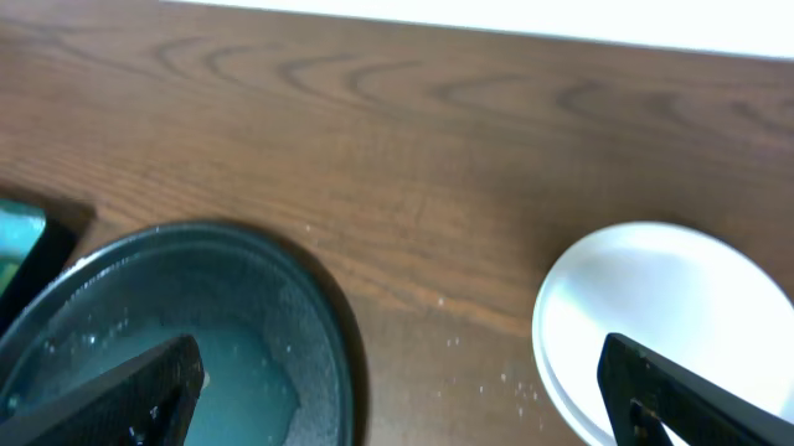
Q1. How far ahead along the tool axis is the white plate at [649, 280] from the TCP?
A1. ~0.210 metres.

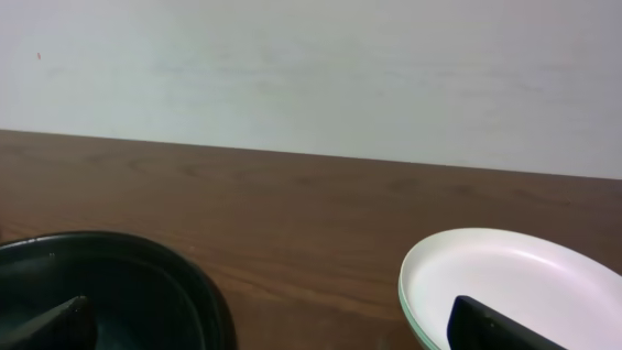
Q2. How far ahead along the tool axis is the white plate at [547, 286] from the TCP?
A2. ~0.181 metres.

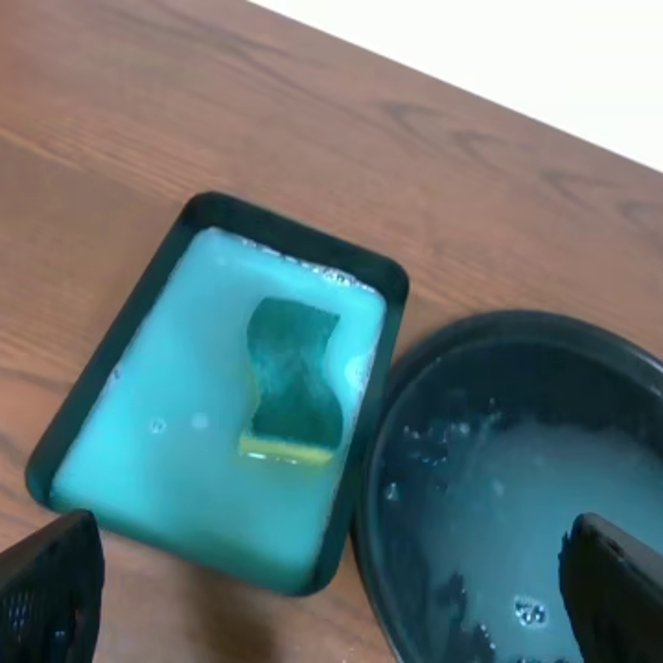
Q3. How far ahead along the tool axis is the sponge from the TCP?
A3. ~0.262 metres.

